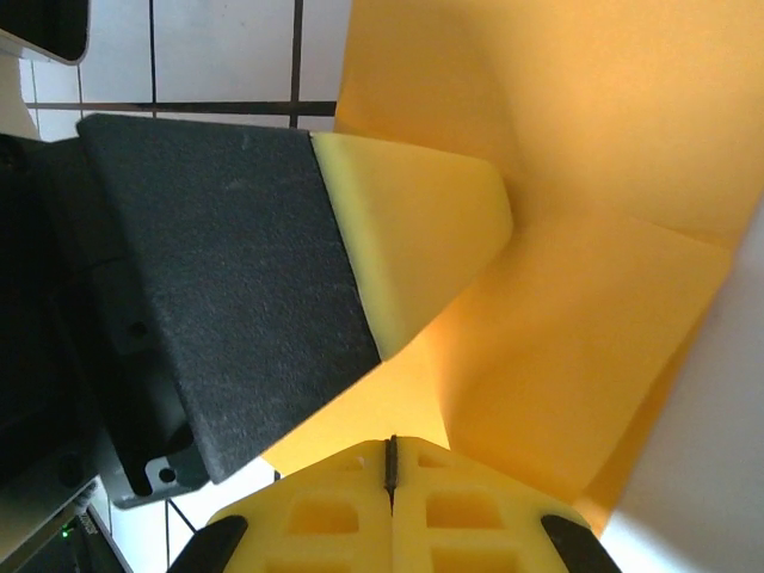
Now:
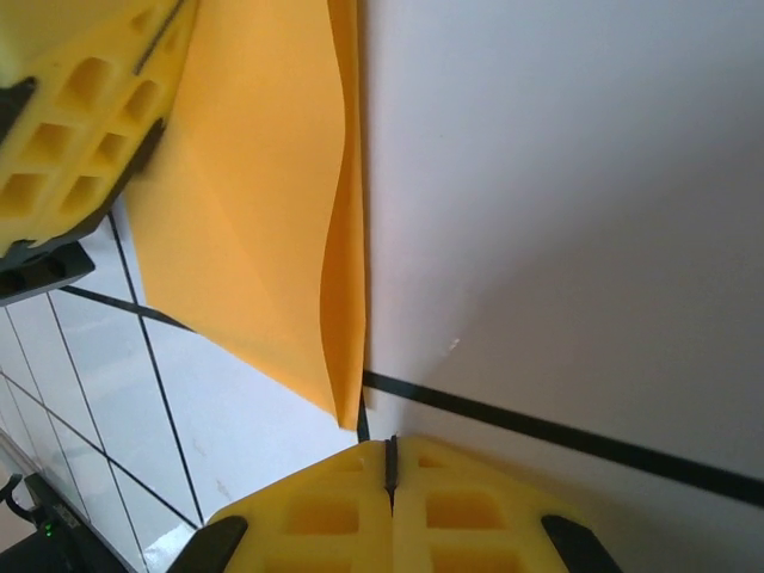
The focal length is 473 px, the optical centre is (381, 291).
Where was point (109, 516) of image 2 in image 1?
[140, 543]
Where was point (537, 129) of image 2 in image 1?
out of view
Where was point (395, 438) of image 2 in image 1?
on the gripper
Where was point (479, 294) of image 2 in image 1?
out of view
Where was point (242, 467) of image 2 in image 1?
out of view
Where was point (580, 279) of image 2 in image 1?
out of view
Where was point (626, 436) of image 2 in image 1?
out of view
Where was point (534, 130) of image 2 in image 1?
out of view
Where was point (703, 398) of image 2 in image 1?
out of view
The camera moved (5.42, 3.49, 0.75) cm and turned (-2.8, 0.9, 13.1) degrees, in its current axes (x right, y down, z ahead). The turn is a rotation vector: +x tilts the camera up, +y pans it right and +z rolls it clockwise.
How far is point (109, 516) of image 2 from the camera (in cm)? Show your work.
Same point in image 1: (140, 543)
Lens distortion: small
Corrected for the turn = (140, 543) rotated by (2.8, -0.9, -13.1) degrees = (197, 563)
Shift in x = 197 - 109 = 88 px
Pixels from centre = 197 - 381 = -184 px
Depth = (focal length × move right - pixels from centre × move ahead) / shift = (473 × 5.42 - (-184) × 0.75) / 88 = (2563.66 - (-138)) / 88 = 2701.66 / 88 = 30.7 cm
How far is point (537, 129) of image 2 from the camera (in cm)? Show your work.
Same point in image 1: out of view, so can't triangulate
Depth ≈ 6.0 cm
